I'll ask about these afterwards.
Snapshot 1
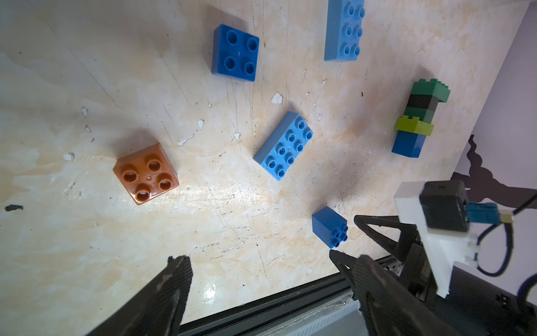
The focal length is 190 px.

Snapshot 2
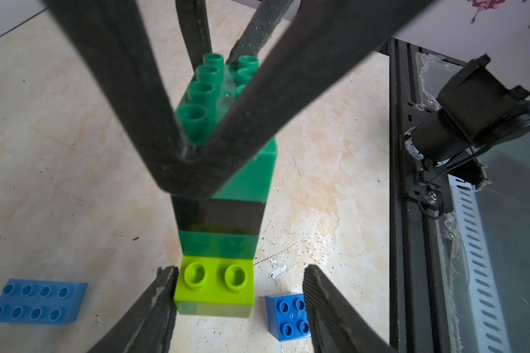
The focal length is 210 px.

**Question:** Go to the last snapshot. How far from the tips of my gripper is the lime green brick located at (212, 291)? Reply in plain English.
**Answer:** The gap is 1.7 centimeters.

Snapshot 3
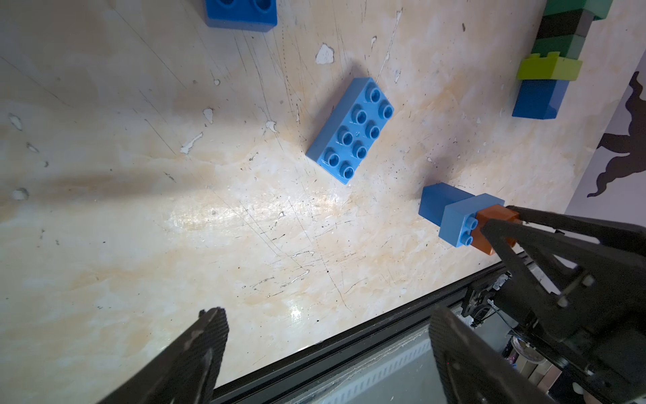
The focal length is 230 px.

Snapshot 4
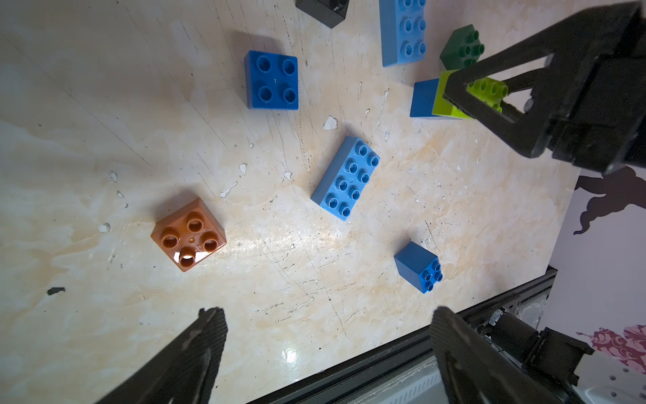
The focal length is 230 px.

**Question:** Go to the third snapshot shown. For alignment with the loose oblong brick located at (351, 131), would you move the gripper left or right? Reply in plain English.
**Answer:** The loose oblong brick located at (351, 131)? right.

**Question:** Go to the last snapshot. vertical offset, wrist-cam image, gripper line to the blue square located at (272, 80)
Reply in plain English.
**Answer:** It's 8.4 centimeters up.

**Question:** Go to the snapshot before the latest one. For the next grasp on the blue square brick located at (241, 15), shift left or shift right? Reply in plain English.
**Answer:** left

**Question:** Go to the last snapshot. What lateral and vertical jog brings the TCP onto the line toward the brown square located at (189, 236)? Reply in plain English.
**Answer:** Correction is 8.7 centimeters left and 0.0 centimeters up.

